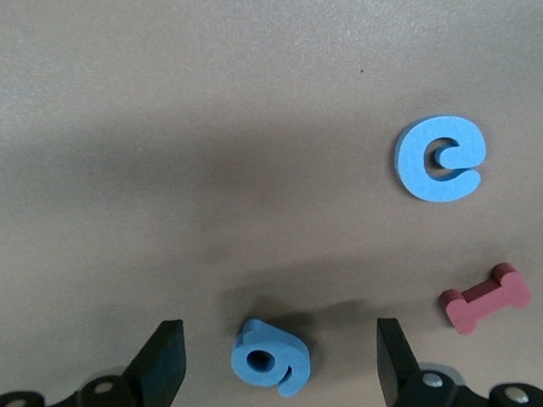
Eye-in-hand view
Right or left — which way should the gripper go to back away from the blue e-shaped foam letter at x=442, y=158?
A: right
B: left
B
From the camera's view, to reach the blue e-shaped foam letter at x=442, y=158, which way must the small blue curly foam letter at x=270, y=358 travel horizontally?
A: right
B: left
A
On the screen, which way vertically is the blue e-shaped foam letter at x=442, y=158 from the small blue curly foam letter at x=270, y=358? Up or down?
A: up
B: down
A
